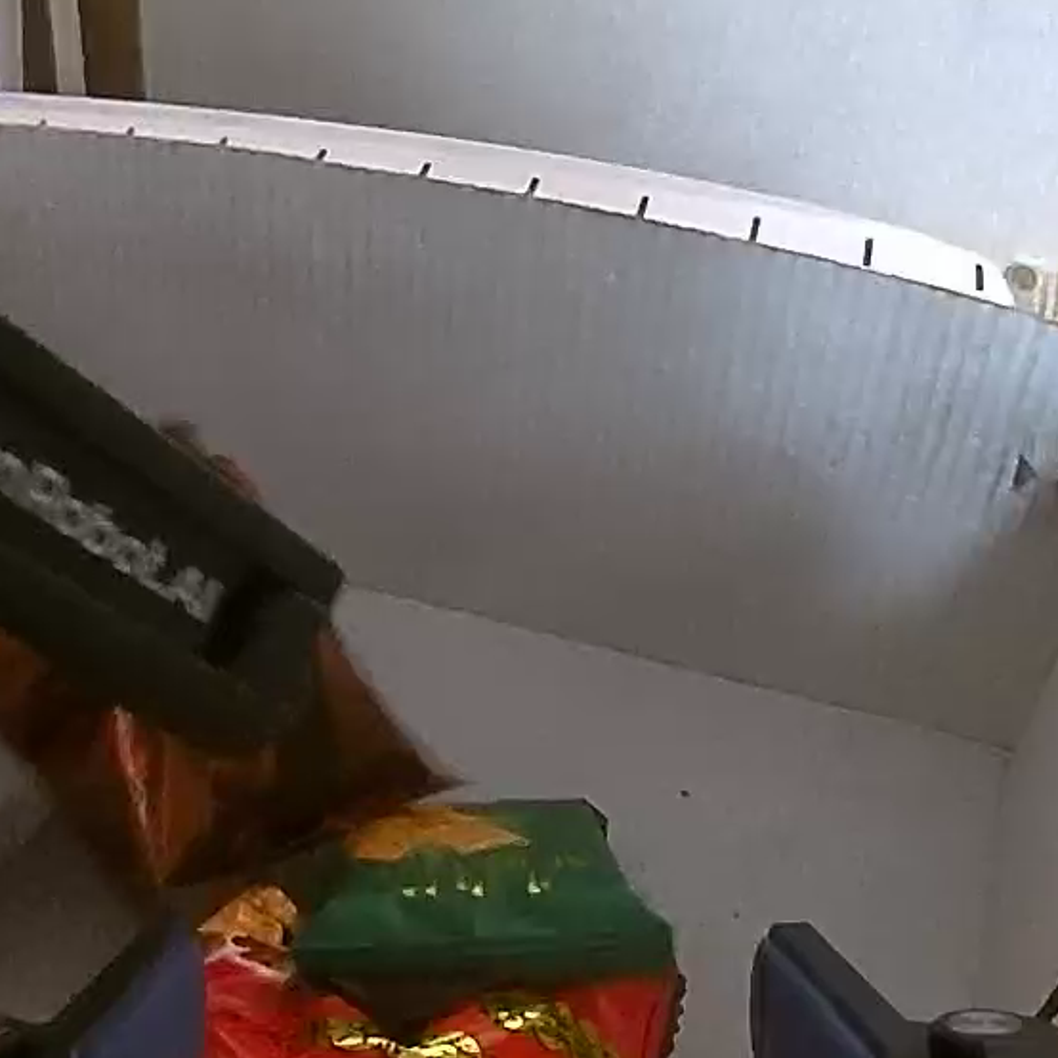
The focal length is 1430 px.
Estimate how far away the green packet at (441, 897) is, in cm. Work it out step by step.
True size ≈ 4.7 cm
Edge pixels: (310, 902), (632, 891)
Apparent size = √((632 − 310)² + (902 − 891)²) = 322 px
Depth = focal length × true size / apparent size = 1430 × 4.7 / 322 = 20.9 cm
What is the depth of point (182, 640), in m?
0.111
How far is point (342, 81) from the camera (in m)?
1.149
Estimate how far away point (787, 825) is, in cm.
28.4
